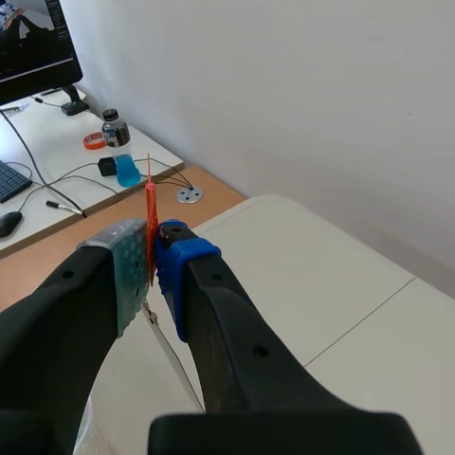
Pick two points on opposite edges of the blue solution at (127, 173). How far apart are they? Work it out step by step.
Physical span ≈ 9.4 cm
Edge pixels: (123, 154), (131, 186)
Span in pixels = √((131 - 123)² + (186 - 154)²) = 33 px
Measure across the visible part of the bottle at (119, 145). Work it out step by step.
Physical span ≈ 22.8 cm
Edge pixels: (108, 109), (132, 185)
Span in pixels = √((132 - 108)² + (185 - 109)²) = 80 px
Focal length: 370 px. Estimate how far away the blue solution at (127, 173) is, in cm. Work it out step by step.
Depth = focal length · physical span / span in pixels = 370 · 9.4 / 33 = 105.4 cm
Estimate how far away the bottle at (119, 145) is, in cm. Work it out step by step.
Depth = focal length · physical span / span in pixels = 370 · 22.8 / 80 = 105.5 cm
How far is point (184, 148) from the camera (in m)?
1.15
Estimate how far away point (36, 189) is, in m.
1.14
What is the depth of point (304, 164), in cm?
74.1
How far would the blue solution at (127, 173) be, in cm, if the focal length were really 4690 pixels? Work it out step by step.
Depth = focal length · physical span / span in pixels = 4690 · 9.4 / 33 = 1335.9 cm
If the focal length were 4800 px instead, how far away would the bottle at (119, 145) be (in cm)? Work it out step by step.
Depth = focal length · physical span / span in pixels = 4800 · 22.8 / 80 = 1368.0 cm
